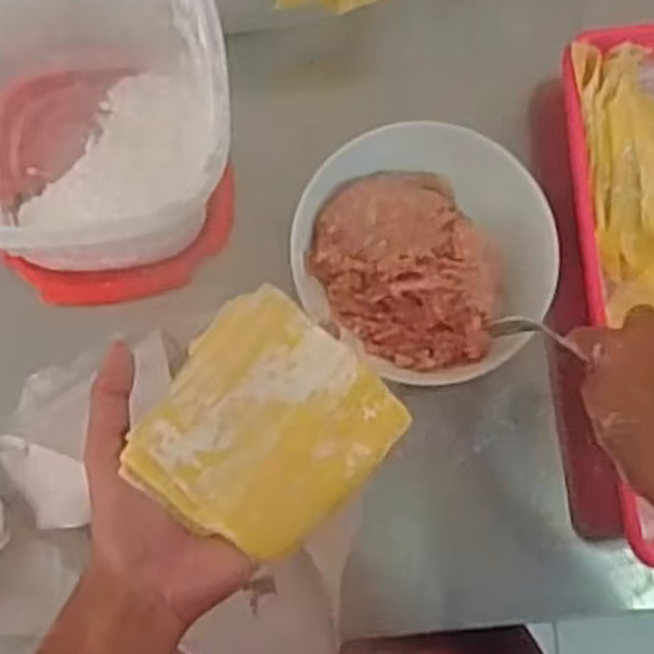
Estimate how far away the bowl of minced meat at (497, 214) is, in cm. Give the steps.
Opposite edges: (289, 253), (560, 253)
True size ≈ 18.1 cm
Size in pixels = 560 - 289 = 271 px
Focal length ≈ 950 px
Distance from the camera = focal length × true size / size in pixels = 950 × 18.1 / 271 = 63.5 cm
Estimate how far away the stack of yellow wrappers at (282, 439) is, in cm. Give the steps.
Opposite edges: (342, 341), (191, 528)
True size ≈ 12.7 cm
Size in pixels = √((342 - 191)² + (528 - 341)²) = 240 px
Distance from the camera = focal length × true size / size in pixels = 950 × 12.7 / 240 = 50.3 cm
